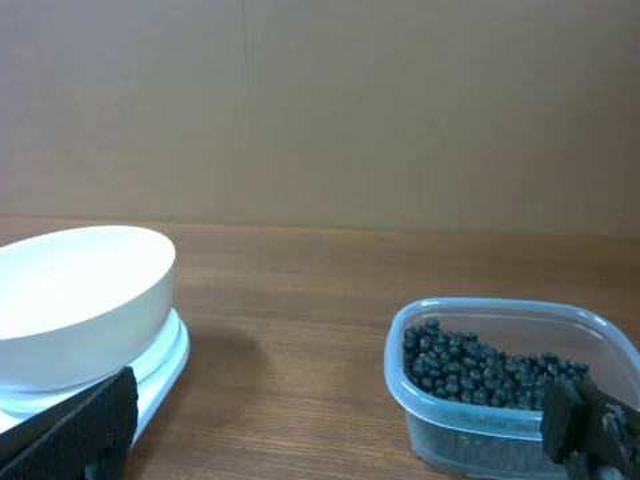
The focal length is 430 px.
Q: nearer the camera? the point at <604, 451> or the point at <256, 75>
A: the point at <604, 451>
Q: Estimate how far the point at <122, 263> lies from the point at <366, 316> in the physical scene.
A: about 24 centimeters
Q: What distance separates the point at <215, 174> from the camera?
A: about 65 centimeters
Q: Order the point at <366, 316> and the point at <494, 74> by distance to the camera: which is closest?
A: the point at <366, 316>
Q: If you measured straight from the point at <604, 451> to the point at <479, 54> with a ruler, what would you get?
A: about 52 centimeters
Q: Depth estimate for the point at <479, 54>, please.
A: about 51 centimeters
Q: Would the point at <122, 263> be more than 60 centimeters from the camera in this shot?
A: no
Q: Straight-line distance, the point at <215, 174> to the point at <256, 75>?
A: about 16 centimeters
